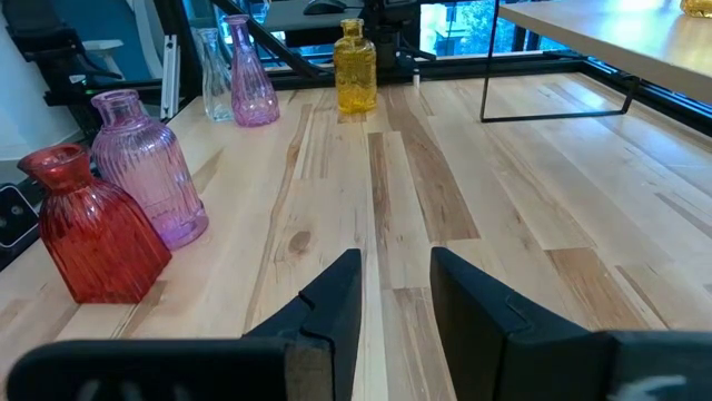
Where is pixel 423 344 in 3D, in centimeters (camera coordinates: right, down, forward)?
(3.7, 8.8, 22.5)

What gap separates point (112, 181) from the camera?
27.5 cm

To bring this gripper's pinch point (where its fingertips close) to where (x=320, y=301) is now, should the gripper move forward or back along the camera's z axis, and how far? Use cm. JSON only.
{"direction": "back", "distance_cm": 3.8}

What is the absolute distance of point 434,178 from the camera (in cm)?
38.8

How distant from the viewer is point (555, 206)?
1.095 feet

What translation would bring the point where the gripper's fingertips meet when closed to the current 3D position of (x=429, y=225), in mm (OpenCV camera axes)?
(49, 2, 214)

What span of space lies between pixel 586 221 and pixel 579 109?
285 millimetres

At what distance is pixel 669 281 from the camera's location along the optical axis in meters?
0.254

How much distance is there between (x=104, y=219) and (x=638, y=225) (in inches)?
16.28

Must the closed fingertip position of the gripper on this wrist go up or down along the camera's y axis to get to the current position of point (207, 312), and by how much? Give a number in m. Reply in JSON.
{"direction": "down", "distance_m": 0.059}

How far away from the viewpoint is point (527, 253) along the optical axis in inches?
11.26

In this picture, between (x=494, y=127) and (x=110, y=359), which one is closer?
(x=110, y=359)

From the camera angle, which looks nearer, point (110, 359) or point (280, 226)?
point (110, 359)

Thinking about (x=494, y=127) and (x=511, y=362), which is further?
(x=494, y=127)

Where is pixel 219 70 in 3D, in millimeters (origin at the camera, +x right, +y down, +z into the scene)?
(-216, -198, 543)

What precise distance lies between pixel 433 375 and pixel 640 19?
12.79 inches

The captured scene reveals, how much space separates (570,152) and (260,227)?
356mm

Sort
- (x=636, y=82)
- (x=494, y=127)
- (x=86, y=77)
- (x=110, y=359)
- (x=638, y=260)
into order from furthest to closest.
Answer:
(x=86, y=77) → (x=636, y=82) → (x=494, y=127) → (x=638, y=260) → (x=110, y=359)

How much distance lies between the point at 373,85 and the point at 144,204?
1.218ft

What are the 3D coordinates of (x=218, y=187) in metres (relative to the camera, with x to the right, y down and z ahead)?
(-0.159, -0.016, 0.398)

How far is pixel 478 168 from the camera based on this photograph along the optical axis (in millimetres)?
401

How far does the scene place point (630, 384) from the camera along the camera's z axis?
37 millimetres

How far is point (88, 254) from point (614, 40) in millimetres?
383

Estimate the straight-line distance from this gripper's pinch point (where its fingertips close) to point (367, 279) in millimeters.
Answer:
169

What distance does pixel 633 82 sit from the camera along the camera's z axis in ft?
1.804

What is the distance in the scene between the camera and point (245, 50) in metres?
0.504

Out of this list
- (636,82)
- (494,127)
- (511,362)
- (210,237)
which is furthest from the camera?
(636,82)
